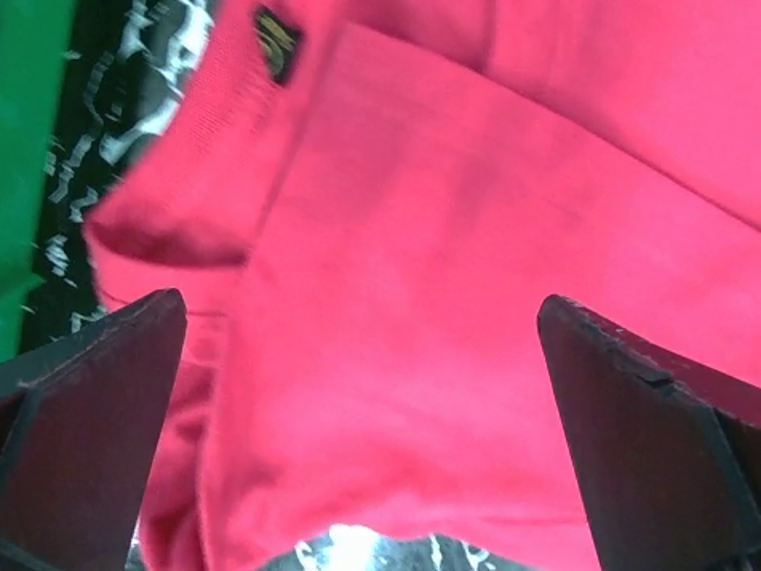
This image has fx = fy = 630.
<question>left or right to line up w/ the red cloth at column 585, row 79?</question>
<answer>right</answer>
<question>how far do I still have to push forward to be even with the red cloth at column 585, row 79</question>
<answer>6.0 cm</answer>
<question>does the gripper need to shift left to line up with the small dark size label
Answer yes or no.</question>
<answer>yes</answer>
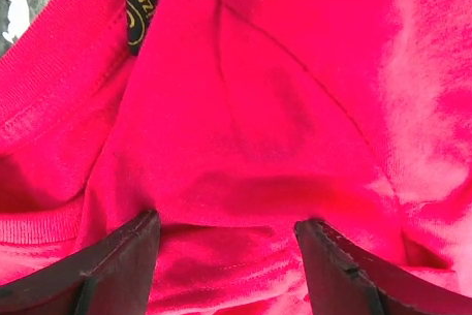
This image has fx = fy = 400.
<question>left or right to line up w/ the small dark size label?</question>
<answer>left</answer>
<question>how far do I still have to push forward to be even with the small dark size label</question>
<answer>1.8 cm</answer>
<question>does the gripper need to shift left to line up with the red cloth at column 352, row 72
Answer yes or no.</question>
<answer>no</answer>
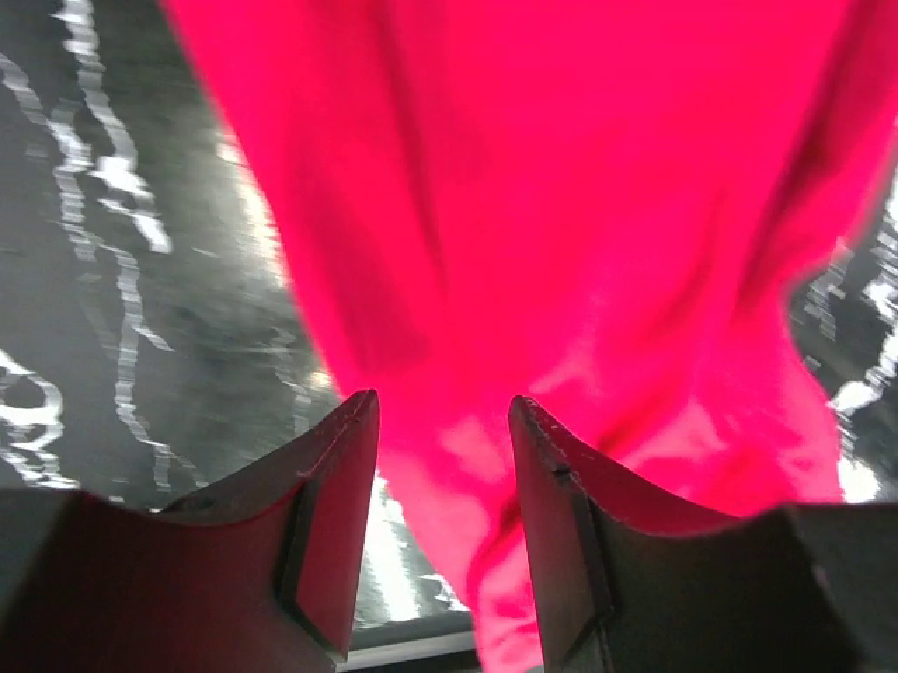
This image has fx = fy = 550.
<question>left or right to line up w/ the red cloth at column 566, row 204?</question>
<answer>right</answer>
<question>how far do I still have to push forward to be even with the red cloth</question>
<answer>4.6 cm</answer>
